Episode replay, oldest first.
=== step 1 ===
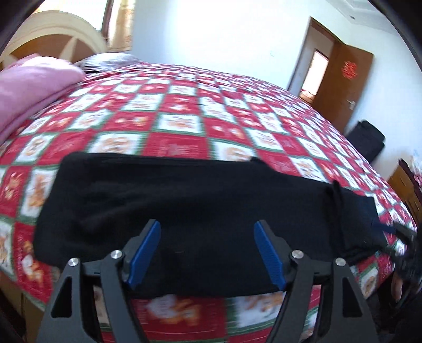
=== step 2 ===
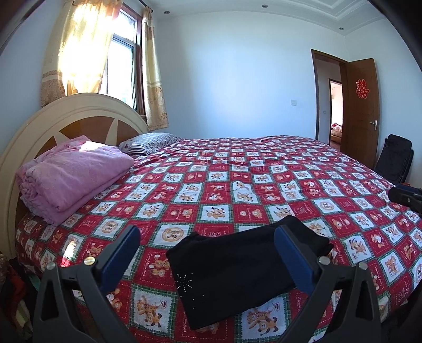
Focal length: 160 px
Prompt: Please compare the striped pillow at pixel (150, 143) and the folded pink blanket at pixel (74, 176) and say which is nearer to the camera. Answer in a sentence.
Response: Of the striped pillow at pixel (150, 143) and the folded pink blanket at pixel (74, 176), the camera is closer to the folded pink blanket.

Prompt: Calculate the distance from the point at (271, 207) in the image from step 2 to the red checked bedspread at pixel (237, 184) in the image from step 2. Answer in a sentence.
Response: The distance separating the point at (271, 207) in the image from step 2 and the red checked bedspread at pixel (237, 184) in the image from step 2 is roughly 0.170 meters.

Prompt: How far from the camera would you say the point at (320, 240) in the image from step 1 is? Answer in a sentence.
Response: The distance between the lens and the point at (320, 240) in the image from step 1 is 0.165 meters.

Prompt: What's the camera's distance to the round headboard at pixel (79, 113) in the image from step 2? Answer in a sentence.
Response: Measured from the camera, the round headboard at pixel (79, 113) in the image from step 2 is 0.754 meters away.

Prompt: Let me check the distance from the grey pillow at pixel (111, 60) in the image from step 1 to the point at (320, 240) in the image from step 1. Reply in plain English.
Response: Straight-line distance, the grey pillow at pixel (111, 60) in the image from step 1 to the point at (320, 240) in the image from step 1: 1.325 meters.

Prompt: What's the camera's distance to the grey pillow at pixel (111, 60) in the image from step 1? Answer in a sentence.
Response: The distance between the lens and the grey pillow at pixel (111, 60) in the image from step 1 is 0.728 meters.

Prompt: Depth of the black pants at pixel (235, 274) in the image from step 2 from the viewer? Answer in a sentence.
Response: Measured from the camera, the black pants at pixel (235, 274) in the image from step 2 is 0.246 meters away.

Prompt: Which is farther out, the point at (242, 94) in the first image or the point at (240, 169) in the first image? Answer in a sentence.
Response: Comparing the point at (240, 169) in the first image and the point at (242, 94) in the first image, the more distant object is the point at (242, 94) in the first image.

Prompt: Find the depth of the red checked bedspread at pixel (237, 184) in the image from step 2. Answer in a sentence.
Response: The distance from the camera to the red checked bedspread at pixel (237, 184) in the image from step 2 is 0.590 meters.

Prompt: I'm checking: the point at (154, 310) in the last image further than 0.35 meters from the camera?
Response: No

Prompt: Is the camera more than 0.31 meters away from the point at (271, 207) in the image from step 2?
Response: Yes

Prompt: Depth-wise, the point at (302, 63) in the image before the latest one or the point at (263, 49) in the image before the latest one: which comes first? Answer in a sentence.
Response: When the point at (302, 63) in the image before the latest one and the point at (263, 49) in the image before the latest one are compared by distance to the camera, the closer is the point at (263, 49) in the image before the latest one.

